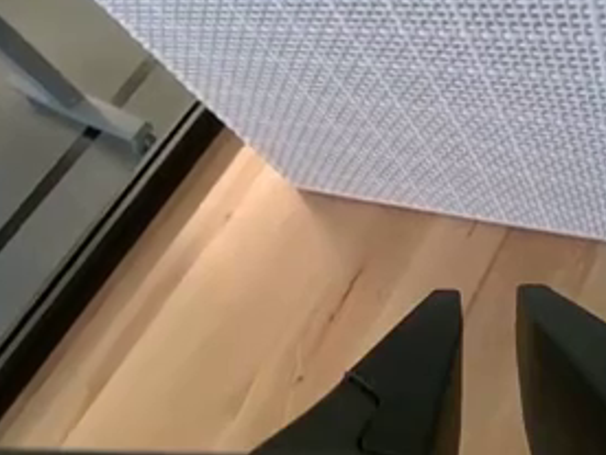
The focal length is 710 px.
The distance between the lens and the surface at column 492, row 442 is 11.6 inches.
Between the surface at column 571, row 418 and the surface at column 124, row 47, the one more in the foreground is the surface at column 571, row 418.
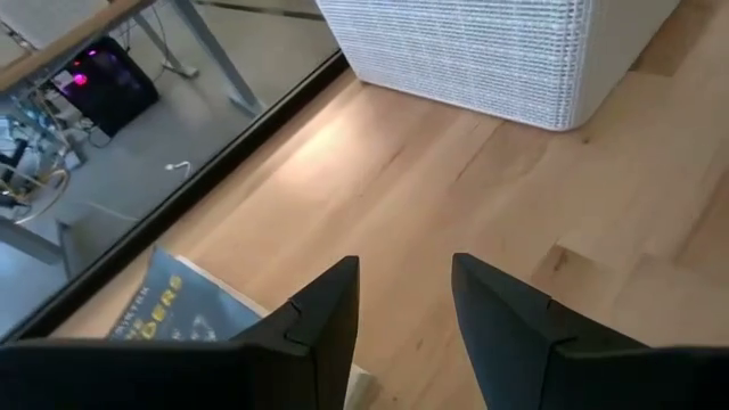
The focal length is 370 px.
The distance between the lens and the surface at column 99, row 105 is 104.6 inches.
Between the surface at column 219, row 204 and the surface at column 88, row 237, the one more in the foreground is the surface at column 219, row 204.
